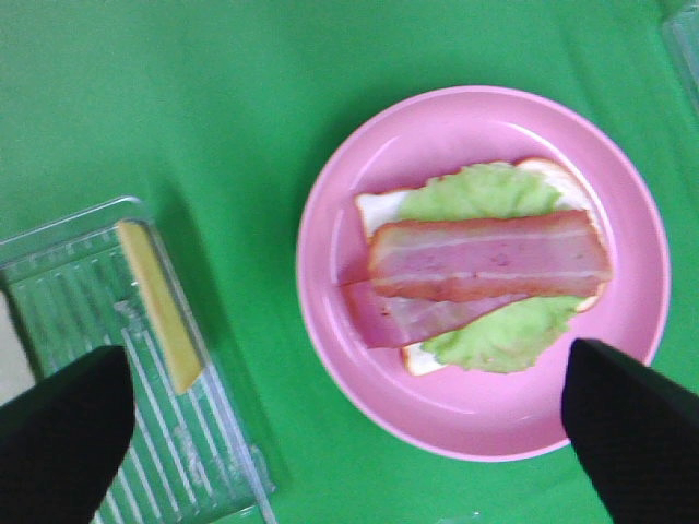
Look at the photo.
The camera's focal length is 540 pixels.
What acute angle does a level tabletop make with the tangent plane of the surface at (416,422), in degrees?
53
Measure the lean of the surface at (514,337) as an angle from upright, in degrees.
86
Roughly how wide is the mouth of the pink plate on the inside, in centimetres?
19.9
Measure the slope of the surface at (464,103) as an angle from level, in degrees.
57
